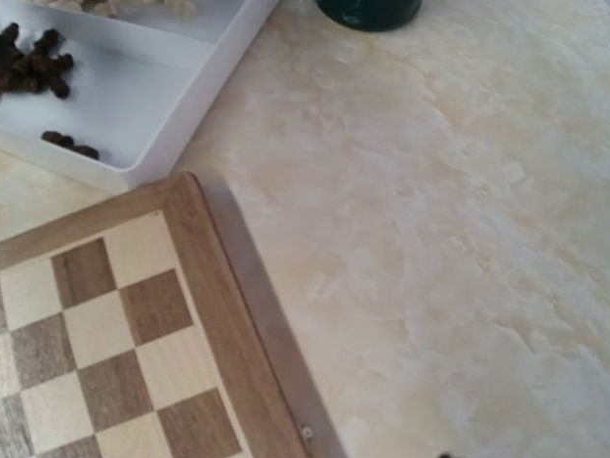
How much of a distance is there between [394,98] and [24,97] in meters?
0.253

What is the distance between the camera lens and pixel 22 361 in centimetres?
21.5

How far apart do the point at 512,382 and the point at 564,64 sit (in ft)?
0.786

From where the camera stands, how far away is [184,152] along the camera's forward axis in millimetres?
296

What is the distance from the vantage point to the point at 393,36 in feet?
1.122

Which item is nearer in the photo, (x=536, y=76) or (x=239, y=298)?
(x=239, y=298)

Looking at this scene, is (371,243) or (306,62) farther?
(306,62)

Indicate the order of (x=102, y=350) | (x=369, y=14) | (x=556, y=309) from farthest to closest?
(x=369, y=14), (x=556, y=309), (x=102, y=350)

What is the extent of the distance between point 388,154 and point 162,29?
18.8 centimetres

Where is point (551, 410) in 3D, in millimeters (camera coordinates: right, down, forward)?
(127, 94, 233)

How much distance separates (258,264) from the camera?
0.266 meters

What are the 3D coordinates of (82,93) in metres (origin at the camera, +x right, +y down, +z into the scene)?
(-0.150, -0.091, 0.313)

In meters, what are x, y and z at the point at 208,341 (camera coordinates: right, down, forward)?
(-0.044, 0.051, 0.223)

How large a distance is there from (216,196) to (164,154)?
0.125ft

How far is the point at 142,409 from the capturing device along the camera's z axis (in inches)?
8.20

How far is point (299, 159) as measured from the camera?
0.967 feet

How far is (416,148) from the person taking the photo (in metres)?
0.300

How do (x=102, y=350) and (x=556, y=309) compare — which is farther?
(x=556, y=309)

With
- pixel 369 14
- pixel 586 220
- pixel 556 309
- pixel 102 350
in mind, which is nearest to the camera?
pixel 102 350

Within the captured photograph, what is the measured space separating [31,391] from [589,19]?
1.531 feet

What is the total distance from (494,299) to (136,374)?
0.187 m

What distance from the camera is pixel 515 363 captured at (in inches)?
9.60

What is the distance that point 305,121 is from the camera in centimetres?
30.7
